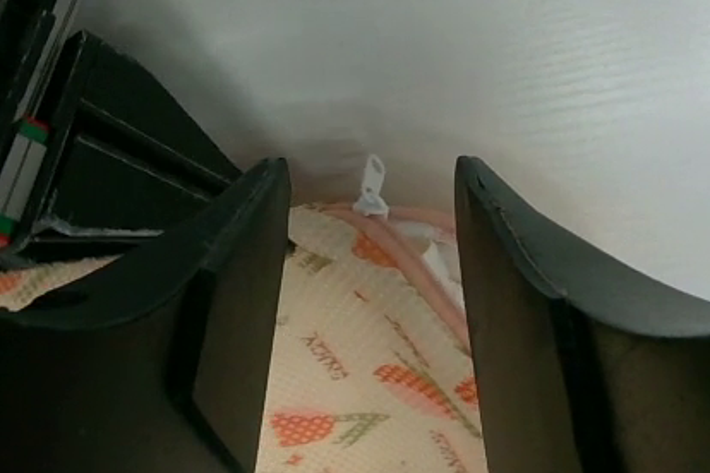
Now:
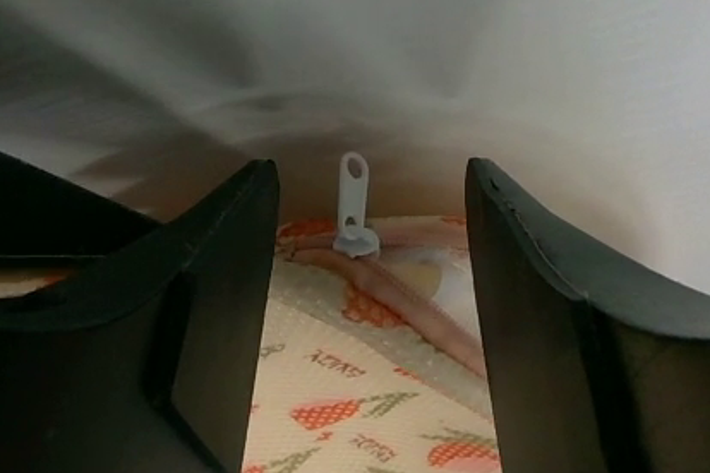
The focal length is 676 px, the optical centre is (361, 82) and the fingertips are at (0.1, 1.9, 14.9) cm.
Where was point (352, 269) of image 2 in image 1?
[364, 224]
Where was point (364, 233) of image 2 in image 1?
[378, 200]
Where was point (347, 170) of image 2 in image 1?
[371, 164]
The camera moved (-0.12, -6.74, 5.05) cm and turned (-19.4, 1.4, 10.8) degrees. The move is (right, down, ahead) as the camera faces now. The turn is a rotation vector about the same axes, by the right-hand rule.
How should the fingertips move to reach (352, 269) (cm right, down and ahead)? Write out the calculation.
Same point in image 1: (364, 224)
Lens distortion: small
Without the rotation = (364, 224) rotated by (19.4, -1.4, -10.8) degrees = (352, -8)
Shift in y = -8 - 269 = -277 px
Pixels from centre = -8 - 82 = -90 px
Depth = (focal length * move down - pixels from centre * move ahead) / shift = (676 * (-6.74) - (-90) * 5.05) / (-277) = (-4556.24 - (-454.5)) / (-277) = -4101.74 / (-277) = 14.8 cm
Right of the camera = (x - centre x) * depth / focal length = (352 - 361) * 14.8 / 676 = -0.2 cm
Down from the camera = (y - centre y) * depth / focal length = (269 - 82) * 14.8 / 676 = 4.1 cm
From the fingertips = (right, down, depth) - fingertips = (-0.2, 4.1, 14.8) - (0.1, 1.9, 14.9) = (-0.3, 2.2, -0.1) cm
Between the fingers? maybe
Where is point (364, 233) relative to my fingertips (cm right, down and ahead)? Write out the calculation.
Same point in image 1: (378, 200)
Lens distortion: small
Without the rotation = (378, 200) rotated by (19.4, -1.4, -10.8) degrees = (361, -33)
Shift in y = -33 - 233 = -266 px
Pixels from centre = -33 - 82 = -115 px
Depth = (focal length * move down - pixels from centre * move ahead) / shift = (676 * (-6.74) - (-115) * 5.05) / (-266) = (-4556.24 - (-580.75)) / (-266) = -3975.49 / (-266) = 14.9 cm
Right of the camera = (x - centre x) * depth / focal length = (364 - 361) * 14.9 / 676 = 0.1 cm
Down from the camera = (y - centre y) * depth / focal length = (233 - 82) * 14.9 / 676 = 3.3 cm
From the fingertips = (right, down, depth) - fingertips = (0.1, 3.3, 14.9) - (0.1, 1.9, 14.9) = (0.0, 1.4, 0.0) cm
Between the fingers? maybe
